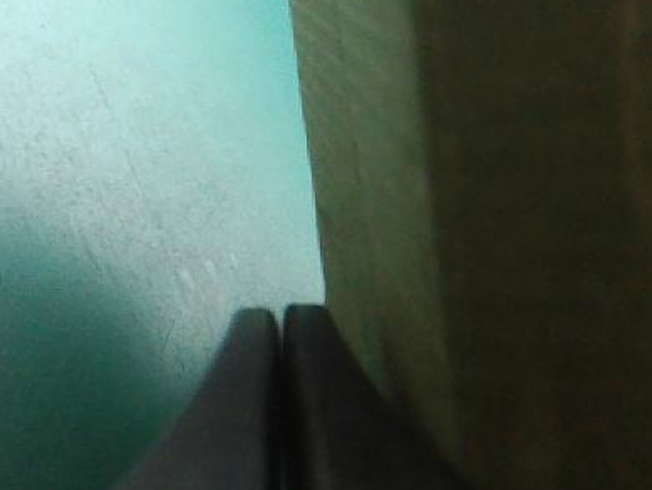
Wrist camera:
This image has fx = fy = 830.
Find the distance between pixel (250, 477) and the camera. about 7.8 cm
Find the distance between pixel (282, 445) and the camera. about 10.7 cm
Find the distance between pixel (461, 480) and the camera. about 7.8 cm
